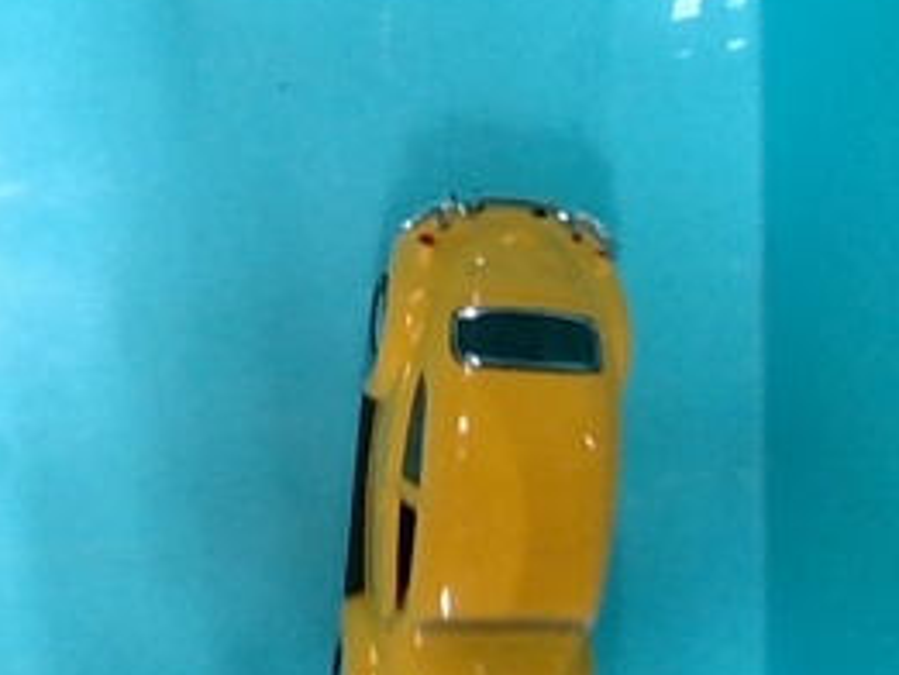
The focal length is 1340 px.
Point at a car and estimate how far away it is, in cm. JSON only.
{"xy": [477, 532], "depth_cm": 22.4}
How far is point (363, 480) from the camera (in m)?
0.25
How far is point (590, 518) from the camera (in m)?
0.23
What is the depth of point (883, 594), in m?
0.24
